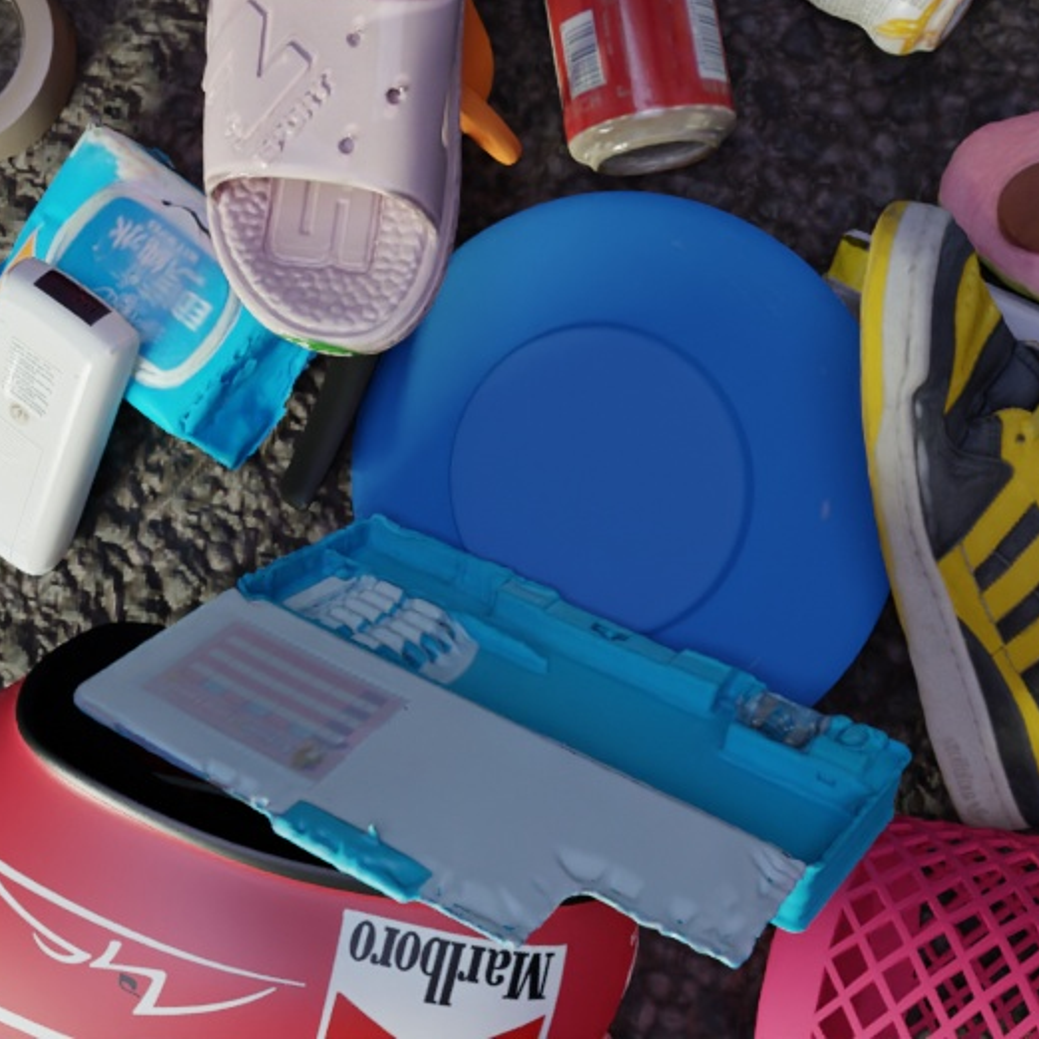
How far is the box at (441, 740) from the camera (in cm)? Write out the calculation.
Edges: (182, 618), (831, 898)
True size ~ 23.4 cm
Size in the image = sqrt((831 - 182)**2 + (898 - 618)**2) = 707 px
Focal length ~ 1830 px
Distance = focal length * true size / size in the image = 1830 * 23.4 / 707 = 60.6 cm
